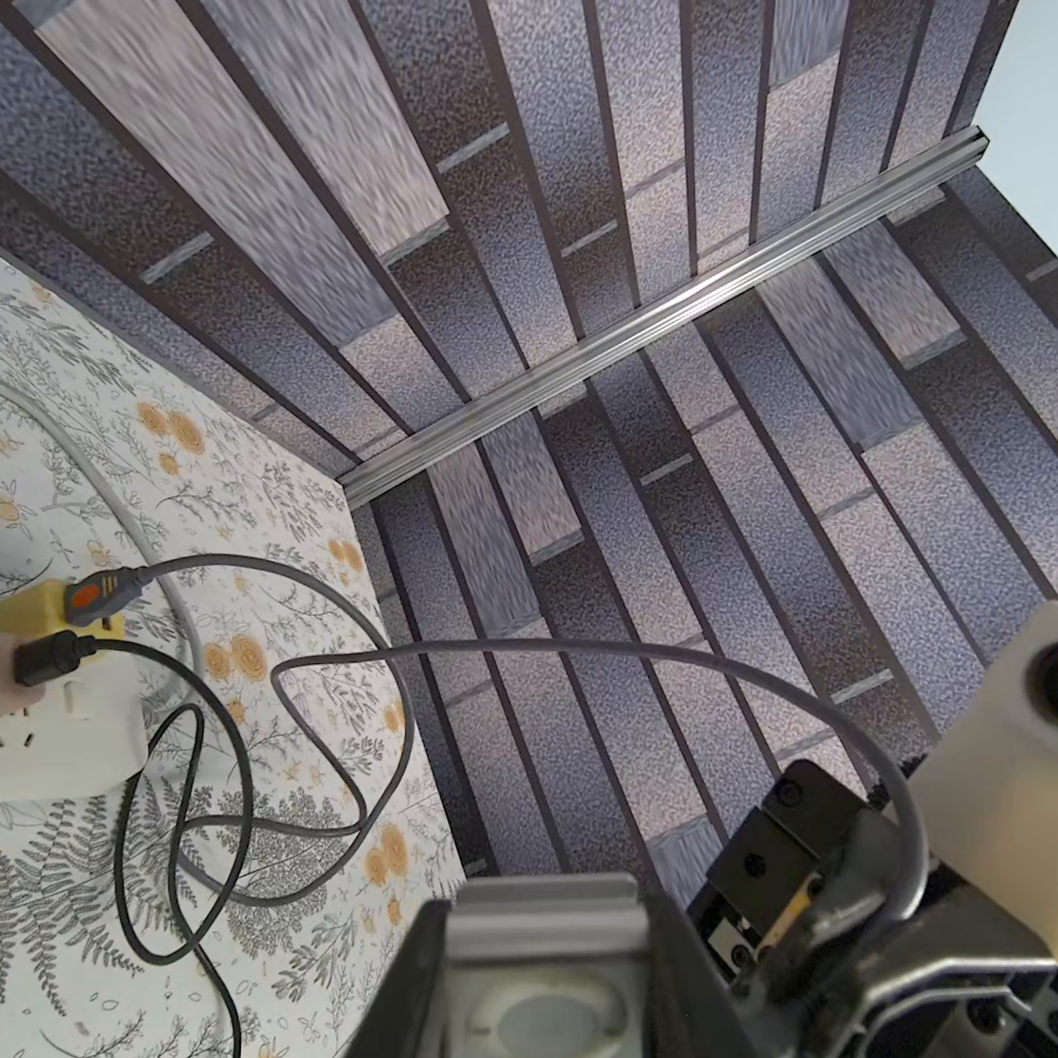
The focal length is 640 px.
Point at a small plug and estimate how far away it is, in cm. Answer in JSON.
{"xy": [54, 655], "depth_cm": 24.3}
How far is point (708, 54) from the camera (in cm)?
59.7
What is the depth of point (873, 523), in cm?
75.7
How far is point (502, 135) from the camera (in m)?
0.58
